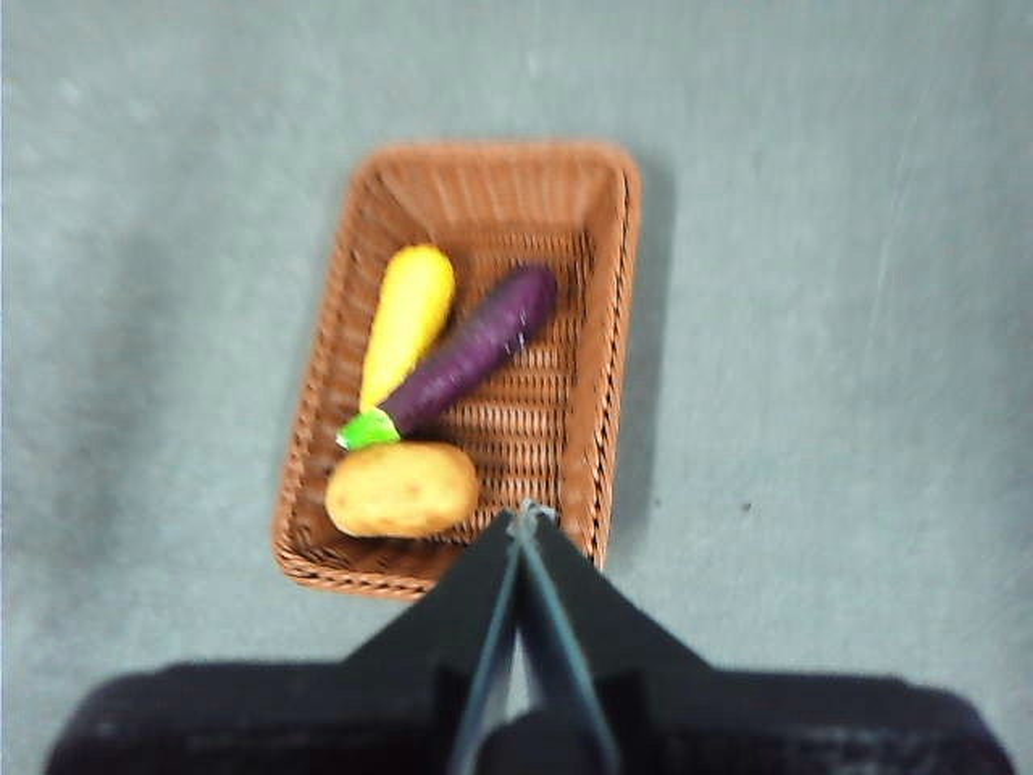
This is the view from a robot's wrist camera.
Q: What's the span of the yellow corn cob along its longest direction? (in metres) Roughly is fine. Leave out the unit.
A: 0.10
Q: Find the distance between the yellow corn cob and the camera. (in metres) Roughly is fine. Leave out the unit.
A: 0.45
Q: Actual length of the purple eggplant, please. (in metres) Roughly is fine. Leave out the unit.
A: 0.15
Q: Ignore everything else; how wide is the purple eggplant? (in metres) Roughly is fine. Leave out the unit.
A: 0.03
Q: With the gripper opened to 0.03 m, will the yellow corn cob fit between the fingers? Write 1 for yes and 0 for no.
A: 0
Q: How far is the tan potato from me, looking through this camera? (in metres) Roughly is fine. Leave out the unit.
A: 0.41
